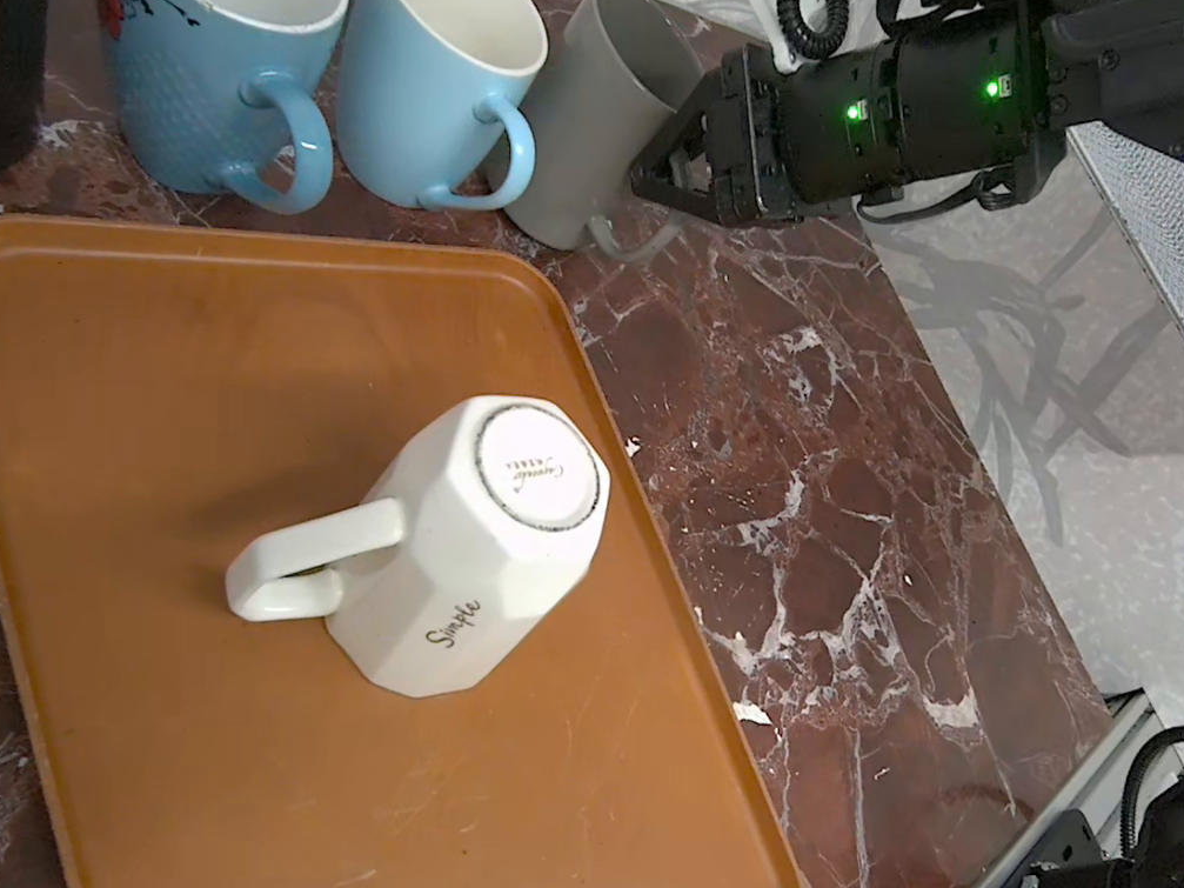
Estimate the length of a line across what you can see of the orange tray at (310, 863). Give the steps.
Actual size ~ 27.2 cm
Opposite edges: (39, 767), (688, 606)
Size in the image = sqrt((688 - 39)**2 + (767 - 606)**2) = 669 px
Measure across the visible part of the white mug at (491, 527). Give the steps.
Actual size ~ 12.6 cm
Opposite edges: (332, 634), (598, 456)
Size in the image = sqrt((598 - 332)**2 + (634 - 456)**2) = 320 px
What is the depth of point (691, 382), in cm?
52.6
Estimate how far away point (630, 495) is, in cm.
44.0
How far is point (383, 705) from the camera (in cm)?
31.8
